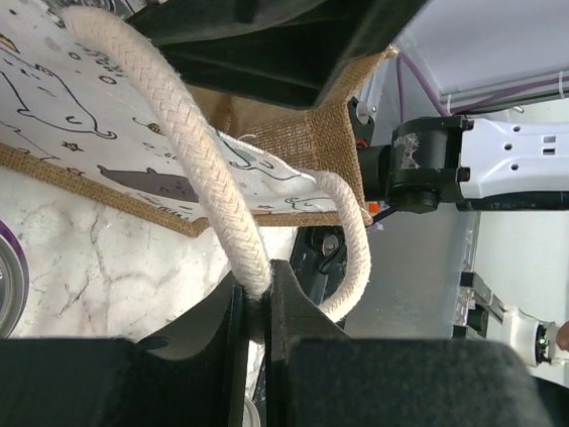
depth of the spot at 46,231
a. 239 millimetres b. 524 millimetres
a
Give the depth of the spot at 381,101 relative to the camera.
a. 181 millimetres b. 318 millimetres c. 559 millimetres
c
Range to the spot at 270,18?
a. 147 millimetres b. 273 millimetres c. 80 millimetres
c
